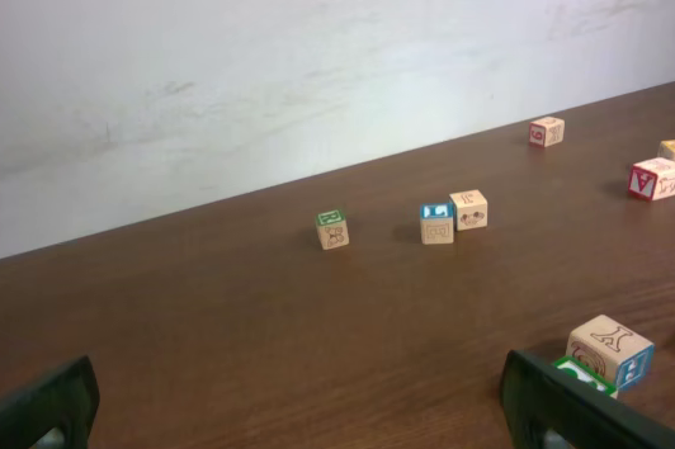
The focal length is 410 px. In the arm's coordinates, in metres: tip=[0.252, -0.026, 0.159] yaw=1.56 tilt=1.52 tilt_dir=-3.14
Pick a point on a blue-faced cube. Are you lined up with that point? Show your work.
Blue-faced cube: at (607, 346)
Going straight down, the gripper lands: below the image
Gap right in the image ≈ 0.159 m
Gap up in the image ≈ 0.111 m
Image right, in the arm's axes = (cos(yaw), sin(yaw)) = (cos(1.56), sin(1.56)) = (0.011, 1.000)
Image up, in the arm's axes = (-sin(yaw), cos(yaw)) = (-1.000, 0.011)
Move = gap right · image right + gap up · image up = 0.159 · (0.011, 1.000) + 0.111 · (-1.000, 0.011) = (-0.109, 0.160) m
Target = tip + move = (0.252, -0.026) + (-0.109, 0.160) = (0.143, 0.134) m
Length of the move = √((-0.109)² + 0.160²) = 0.194 m
Lined up (within 0.02 m)? 0.194 ≥ 0.02, so no
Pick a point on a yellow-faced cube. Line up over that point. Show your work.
Yellow-faced cube: at (468, 201)
Going straight down, the gripper lands: below the image
Gap right in the image ≈ 0.147 m
Gap up in the image ≈ 0.315 m
Image right, in the arm's axes = (cos(yaw), sin(yaw)) = (cos(1.56), sin(1.56)) = (0.011, 1.000)
Image up, in the arm's axes = (-sin(yaw), cos(yaw)) = (-1.000, 0.011)
Move = gap right · image right + gap up · image up = 0.147 · (0.011, 1.000) + 0.315 · (-1.000, 0.011) = (-0.313, 0.150) m
Target = tip + move = (0.252, -0.026) + (-0.313, 0.150) = (-0.061, 0.124) m
Length of the move = √((-0.313)² + 0.150²) = 0.347 m
Already lined up (within 0.02 m)? 0.347 ≥ 0.02, so no
